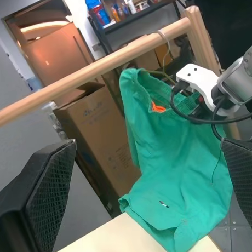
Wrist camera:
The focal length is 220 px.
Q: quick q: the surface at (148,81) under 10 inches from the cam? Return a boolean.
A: false
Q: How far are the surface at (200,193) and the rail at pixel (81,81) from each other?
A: approx. 11.2 inches
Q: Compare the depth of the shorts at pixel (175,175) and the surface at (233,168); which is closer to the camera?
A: the surface at (233,168)
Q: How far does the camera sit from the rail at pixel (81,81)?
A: approx. 14.7 inches
